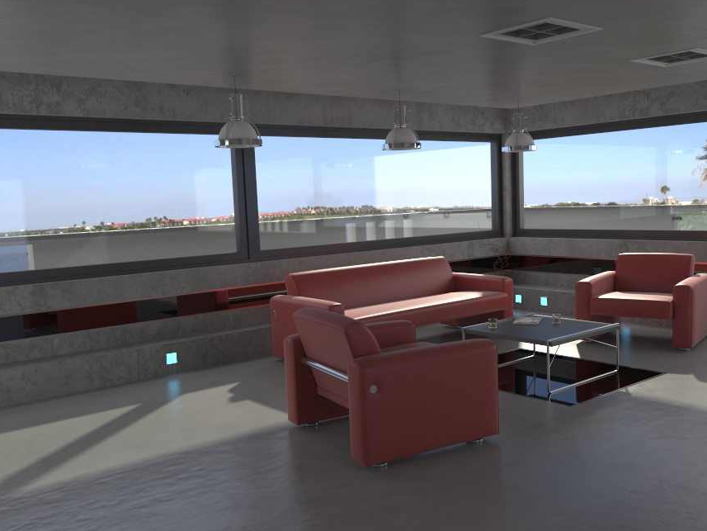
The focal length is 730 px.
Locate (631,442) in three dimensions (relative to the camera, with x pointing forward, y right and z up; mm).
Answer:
(4612, 1785, -1134)

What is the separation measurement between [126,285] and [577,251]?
19.0 ft

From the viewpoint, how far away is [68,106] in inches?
266

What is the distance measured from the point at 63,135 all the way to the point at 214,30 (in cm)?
309

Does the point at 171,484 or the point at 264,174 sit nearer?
the point at 171,484

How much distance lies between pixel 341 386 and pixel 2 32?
292cm

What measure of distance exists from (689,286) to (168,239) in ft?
17.0

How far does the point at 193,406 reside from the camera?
5935mm

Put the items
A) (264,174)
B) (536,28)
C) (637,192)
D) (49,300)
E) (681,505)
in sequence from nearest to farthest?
1. (681,505)
2. (536,28)
3. (49,300)
4. (264,174)
5. (637,192)

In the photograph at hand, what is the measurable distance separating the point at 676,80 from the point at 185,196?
5037 millimetres

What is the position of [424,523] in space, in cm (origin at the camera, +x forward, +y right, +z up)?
(361, 35, -128)

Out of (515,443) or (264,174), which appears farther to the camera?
(264,174)

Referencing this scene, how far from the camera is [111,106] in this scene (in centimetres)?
699

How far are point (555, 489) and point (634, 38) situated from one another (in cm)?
310

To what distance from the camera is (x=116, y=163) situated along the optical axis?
720cm

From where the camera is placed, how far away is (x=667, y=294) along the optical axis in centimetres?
750

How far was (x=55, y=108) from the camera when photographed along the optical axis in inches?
263

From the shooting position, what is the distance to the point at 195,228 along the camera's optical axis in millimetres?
7735

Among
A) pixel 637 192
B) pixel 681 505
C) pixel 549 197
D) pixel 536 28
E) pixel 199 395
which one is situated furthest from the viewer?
pixel 549 197

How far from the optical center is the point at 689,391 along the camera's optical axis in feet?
18.7

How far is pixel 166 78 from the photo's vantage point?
6.04m

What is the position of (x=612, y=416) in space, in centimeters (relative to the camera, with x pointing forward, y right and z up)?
(515, 185, -108)
